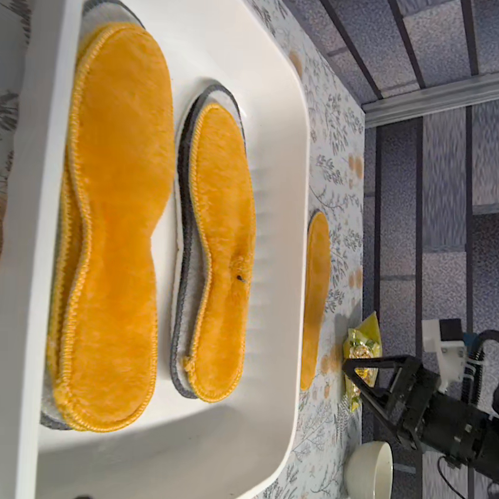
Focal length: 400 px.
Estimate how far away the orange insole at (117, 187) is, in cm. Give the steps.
Actual size ≈ 23.5 cm
Opposite edges: (95, 431), (132, 24)
Size in pixels = √((132 − 95)² + (431 − 24)²) = 409 px
Distance from the camera = focal length × actual size / size in pixels = 400 × 23.5 / 409 = 23.0 cm
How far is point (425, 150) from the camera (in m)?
0.80
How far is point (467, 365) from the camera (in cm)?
44.8
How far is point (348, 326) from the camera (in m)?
0.70
